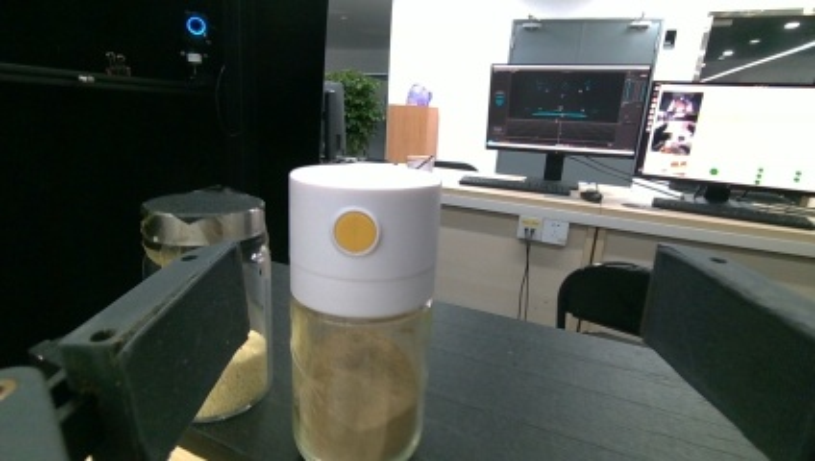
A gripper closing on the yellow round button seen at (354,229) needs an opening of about 0.6 in.
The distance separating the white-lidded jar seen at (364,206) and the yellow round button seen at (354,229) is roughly 0.3 in.
